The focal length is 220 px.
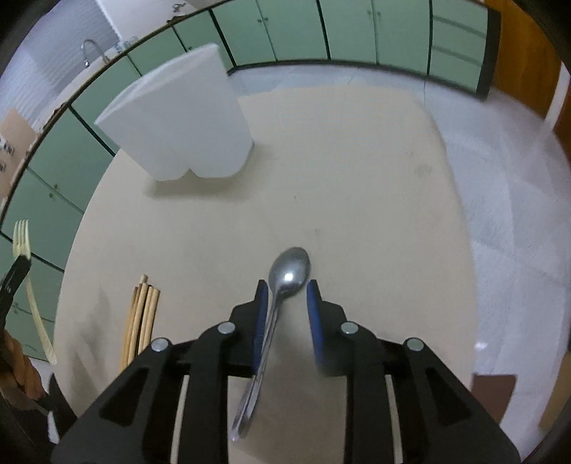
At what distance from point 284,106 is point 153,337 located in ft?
0.877

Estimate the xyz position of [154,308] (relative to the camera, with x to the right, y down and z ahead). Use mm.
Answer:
(-109, 61, 150)

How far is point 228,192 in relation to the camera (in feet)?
0.598

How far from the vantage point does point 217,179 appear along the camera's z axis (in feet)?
0.634

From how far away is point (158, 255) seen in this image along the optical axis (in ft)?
0.567

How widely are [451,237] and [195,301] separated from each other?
187 millimetres

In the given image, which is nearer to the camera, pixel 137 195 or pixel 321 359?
pixel 321 359

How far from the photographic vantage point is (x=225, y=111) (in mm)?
163

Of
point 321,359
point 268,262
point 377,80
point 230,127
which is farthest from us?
point 377,80

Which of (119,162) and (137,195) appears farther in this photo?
(119,162)

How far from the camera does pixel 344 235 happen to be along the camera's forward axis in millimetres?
141

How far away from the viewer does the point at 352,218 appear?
14.4cm

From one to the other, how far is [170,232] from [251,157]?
102 millimetres

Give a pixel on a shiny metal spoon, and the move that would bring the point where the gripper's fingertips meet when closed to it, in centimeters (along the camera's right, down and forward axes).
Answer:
(282, 286), offset (-0.3, -0.5, 0.0)

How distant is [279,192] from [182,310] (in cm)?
11.8

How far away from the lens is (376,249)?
0.131 metres

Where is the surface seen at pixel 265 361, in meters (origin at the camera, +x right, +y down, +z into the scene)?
(-0.012, 0.077, 0.116)

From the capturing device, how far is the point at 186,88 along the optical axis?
123 millimetres
